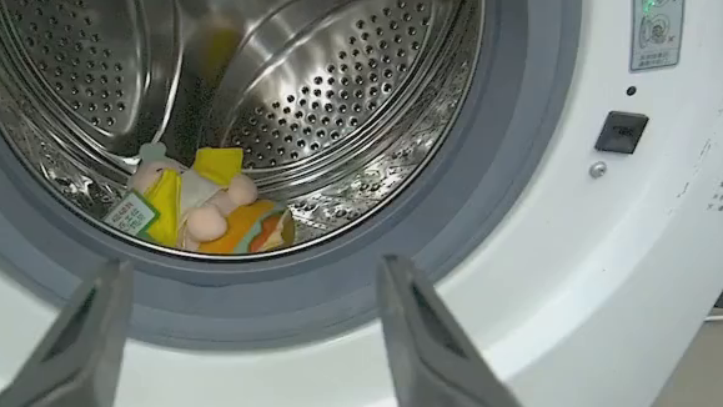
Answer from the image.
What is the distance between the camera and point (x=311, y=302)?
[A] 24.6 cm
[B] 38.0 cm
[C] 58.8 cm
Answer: [B] 38.0 cm
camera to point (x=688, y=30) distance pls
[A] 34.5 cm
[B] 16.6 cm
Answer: [A] 34.5 cm
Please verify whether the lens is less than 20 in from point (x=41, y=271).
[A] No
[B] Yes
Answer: [B] Yes
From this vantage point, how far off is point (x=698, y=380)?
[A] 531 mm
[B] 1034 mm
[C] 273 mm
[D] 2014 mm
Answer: [B] 1034 mm
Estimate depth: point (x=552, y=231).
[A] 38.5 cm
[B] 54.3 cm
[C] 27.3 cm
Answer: [A] 38.5 cm
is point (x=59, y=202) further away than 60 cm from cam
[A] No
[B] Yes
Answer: [A] No
